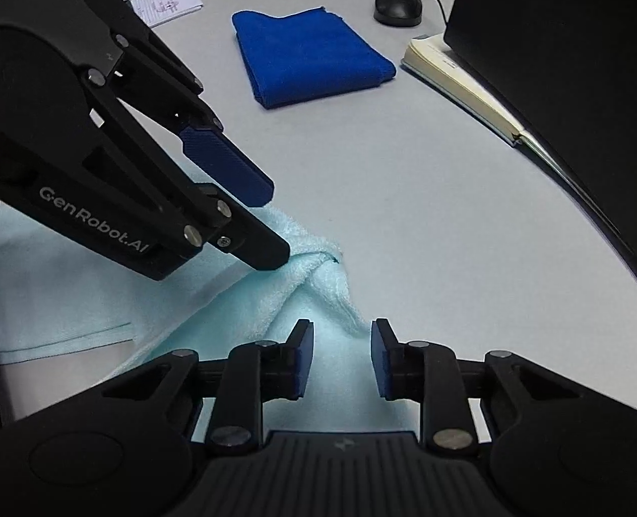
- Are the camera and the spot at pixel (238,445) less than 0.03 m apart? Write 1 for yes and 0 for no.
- 0
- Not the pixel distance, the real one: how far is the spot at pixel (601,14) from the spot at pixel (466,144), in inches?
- Just about 6.2 in.
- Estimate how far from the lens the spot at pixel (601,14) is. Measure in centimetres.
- It's roughly 14.9 cm from the lens.
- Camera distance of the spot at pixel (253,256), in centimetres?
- 15.6 cm or so.
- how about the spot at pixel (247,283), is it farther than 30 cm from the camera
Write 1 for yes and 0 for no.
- 0
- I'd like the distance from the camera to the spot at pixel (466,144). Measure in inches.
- Somewhere near 11.1 in.
